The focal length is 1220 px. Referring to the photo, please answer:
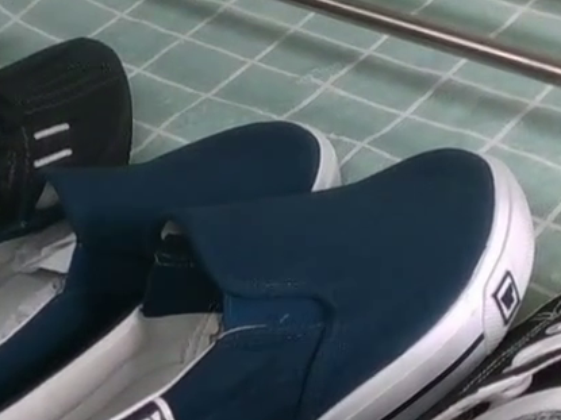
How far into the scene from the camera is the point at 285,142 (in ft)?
1.76

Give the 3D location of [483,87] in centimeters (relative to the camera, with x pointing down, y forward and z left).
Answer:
(-6.2, 65.5, -10.3)

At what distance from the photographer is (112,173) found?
470mm

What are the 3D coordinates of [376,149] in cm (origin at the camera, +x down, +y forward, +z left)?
(-3.0, 62.0, -4.7)

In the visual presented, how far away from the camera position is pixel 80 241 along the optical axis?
0.44 m

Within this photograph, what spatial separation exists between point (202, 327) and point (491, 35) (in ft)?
1.06

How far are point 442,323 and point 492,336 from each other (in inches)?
0.92

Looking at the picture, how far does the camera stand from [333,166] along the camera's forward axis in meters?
0.55

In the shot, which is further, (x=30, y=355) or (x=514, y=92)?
(x=514, y=92)

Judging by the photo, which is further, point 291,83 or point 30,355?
point 291,83

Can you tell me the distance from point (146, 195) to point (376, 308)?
0.10 meters

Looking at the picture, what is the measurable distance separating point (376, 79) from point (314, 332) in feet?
0.92

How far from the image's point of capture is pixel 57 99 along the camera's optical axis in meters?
0.56

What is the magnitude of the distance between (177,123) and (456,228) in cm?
21.7

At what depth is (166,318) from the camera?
0.44 meters

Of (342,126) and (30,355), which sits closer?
(30,355)

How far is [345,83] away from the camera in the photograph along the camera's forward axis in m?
0.67

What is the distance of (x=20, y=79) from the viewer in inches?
22.11

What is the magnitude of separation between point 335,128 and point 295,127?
88 mm

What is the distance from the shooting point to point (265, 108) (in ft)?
2.14

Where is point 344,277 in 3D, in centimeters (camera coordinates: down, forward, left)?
(2.4, 43.7, -2.2)
